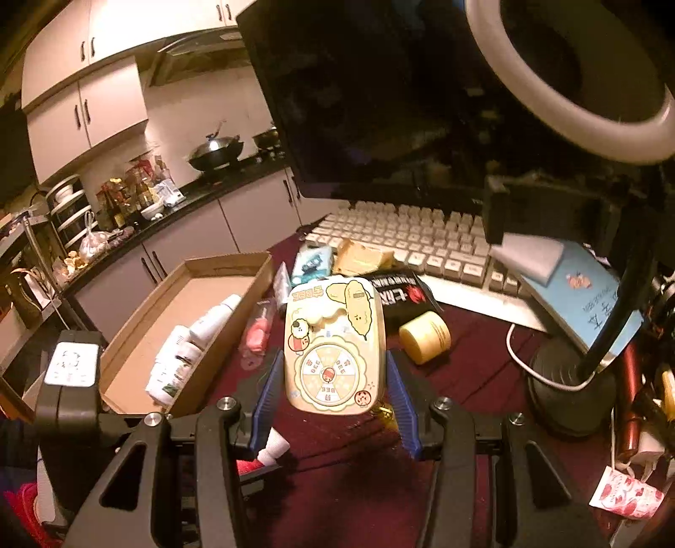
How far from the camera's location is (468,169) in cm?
28.7

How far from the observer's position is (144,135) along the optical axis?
98.7 centimetres

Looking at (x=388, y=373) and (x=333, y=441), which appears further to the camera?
(x=333, y=441)

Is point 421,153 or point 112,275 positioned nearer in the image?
point 421,153

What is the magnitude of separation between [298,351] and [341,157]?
0.383m

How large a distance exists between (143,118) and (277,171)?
29.99 inches

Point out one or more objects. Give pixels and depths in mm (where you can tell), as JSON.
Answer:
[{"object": "small gold charm", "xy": [385, 410]}, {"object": "cream case", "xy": [333, 347], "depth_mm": 108}]

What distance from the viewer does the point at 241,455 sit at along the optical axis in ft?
0.202

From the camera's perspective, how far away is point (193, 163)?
1101 mm

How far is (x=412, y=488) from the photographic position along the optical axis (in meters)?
0.136

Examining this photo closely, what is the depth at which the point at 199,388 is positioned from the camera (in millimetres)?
226

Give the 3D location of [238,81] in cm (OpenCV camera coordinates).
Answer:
(-63.0, -135.8, 124.5)

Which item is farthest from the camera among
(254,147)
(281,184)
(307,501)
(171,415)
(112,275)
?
(254,147)

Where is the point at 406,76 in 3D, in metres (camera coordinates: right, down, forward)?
(0.093, -0.268, 0.243)

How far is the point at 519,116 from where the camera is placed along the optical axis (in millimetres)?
193

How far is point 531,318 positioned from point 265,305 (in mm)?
316

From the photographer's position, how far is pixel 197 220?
3.169 feet

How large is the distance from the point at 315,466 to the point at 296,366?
118 mm
